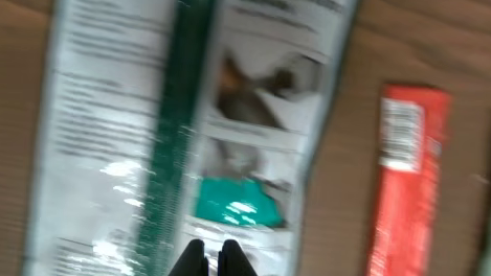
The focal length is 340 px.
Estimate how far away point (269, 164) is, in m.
0.170
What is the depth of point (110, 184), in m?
0.170
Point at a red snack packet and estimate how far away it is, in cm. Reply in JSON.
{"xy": [415, 106], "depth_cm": 16.8}
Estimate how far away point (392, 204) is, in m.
0.174
